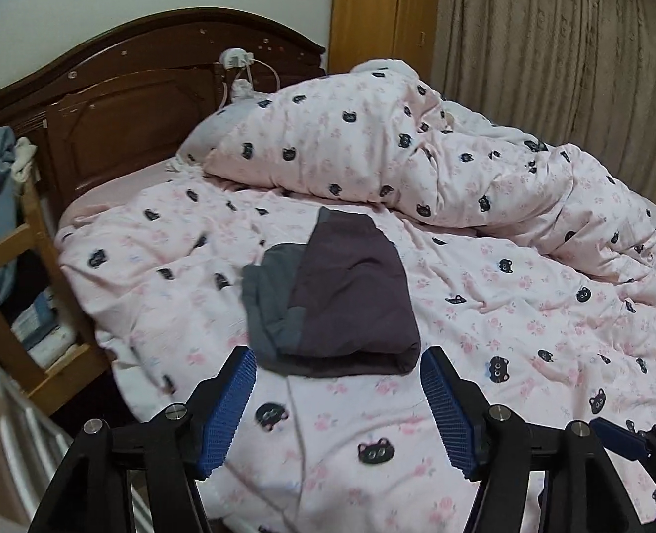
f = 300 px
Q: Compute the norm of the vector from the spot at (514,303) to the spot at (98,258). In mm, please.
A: About 621 mm apart.
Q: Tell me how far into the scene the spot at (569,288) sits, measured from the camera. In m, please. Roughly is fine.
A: Its depth is about 0.41 m.
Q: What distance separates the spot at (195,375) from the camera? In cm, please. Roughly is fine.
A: Somewhere near 27 cm.
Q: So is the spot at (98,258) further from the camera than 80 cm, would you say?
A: Nope.
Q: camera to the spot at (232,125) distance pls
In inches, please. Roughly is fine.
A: Roughly 24 in from the viewpoint.
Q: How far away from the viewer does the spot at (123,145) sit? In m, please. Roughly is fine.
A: The camera is 0.79 m from the spot at (123,145).
